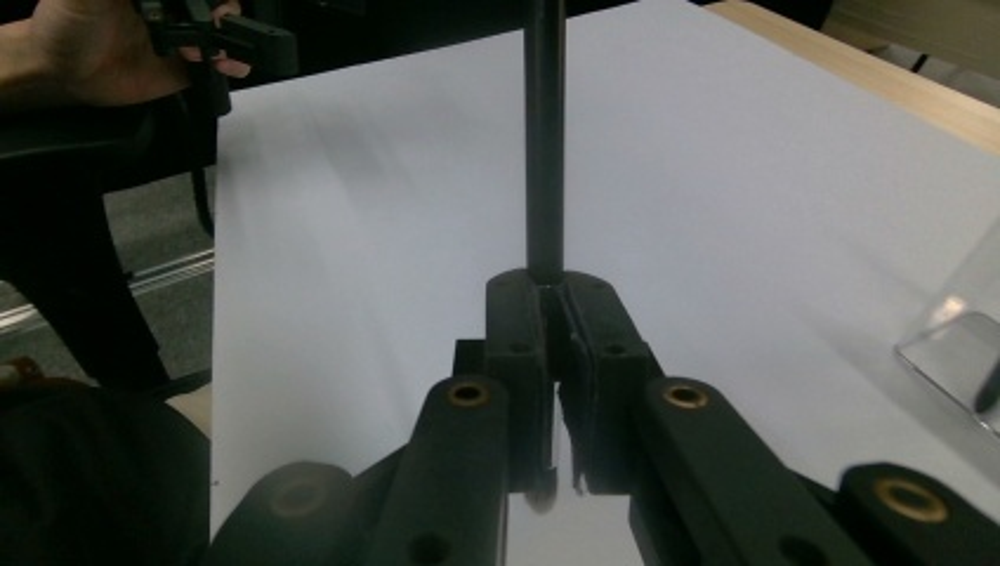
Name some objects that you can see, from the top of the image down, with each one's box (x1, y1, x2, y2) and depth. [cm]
- black chair: [0, 97, 215, 389]; 33.6 cm
- clear plastic container: [896, 222, 1000, 436]; 21.3 cm

